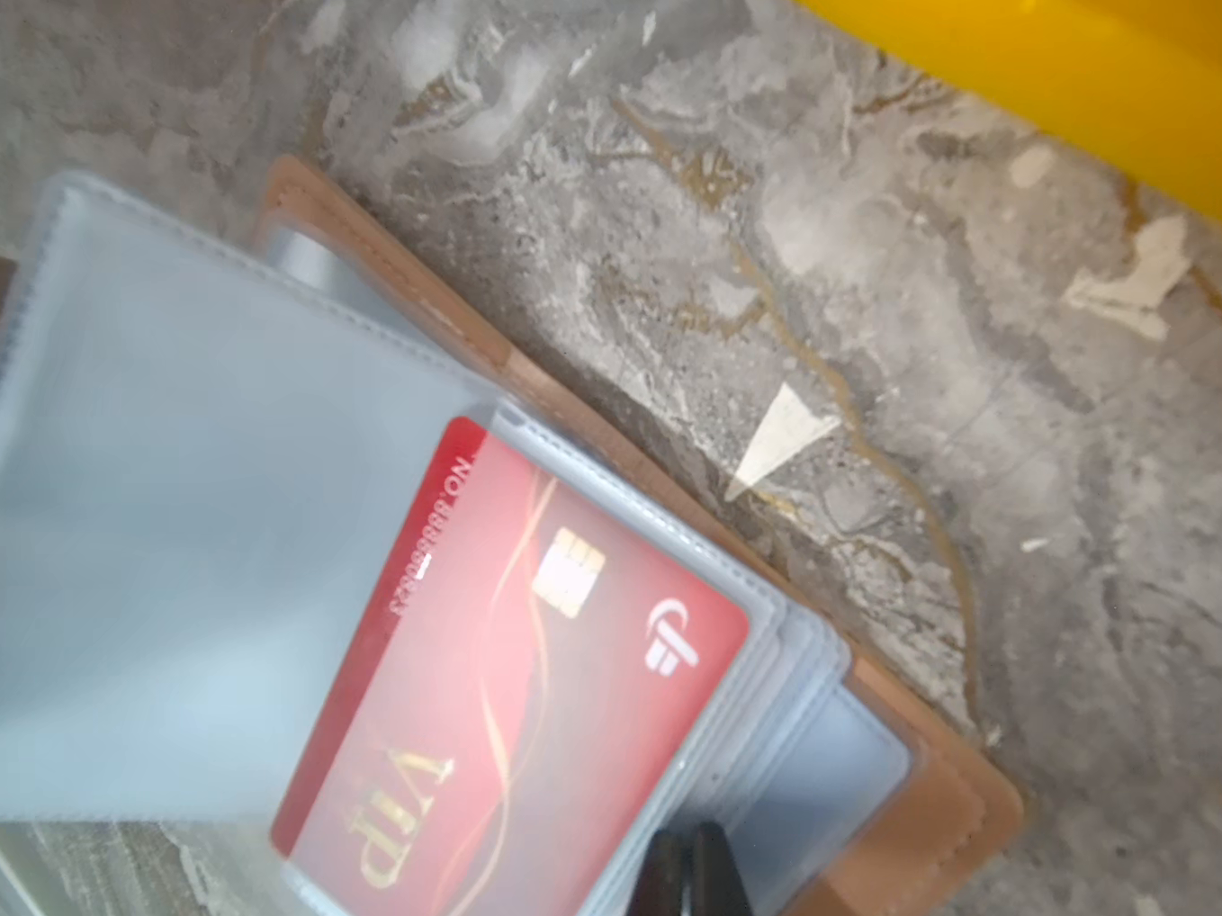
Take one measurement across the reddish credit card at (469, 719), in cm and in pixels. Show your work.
True span ~ 5.3 cm
Edges: (350, 646), (632, 820)
Span in pixels = sqrt((632 - 350)**2 + (820 - 646)**2) = 331 px
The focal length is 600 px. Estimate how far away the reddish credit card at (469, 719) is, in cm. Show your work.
Distance = focal length * true span / span in pixels = 600 * 5.3 / 331 = 9.6 cm
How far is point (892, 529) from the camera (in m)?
0.090
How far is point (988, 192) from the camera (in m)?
0.081
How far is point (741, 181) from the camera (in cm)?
9.1
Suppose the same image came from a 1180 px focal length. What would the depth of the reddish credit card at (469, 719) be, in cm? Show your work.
Distance = focal length * true span / span in pixels = 1180 * 5.3 / 331 = 18.9 cm
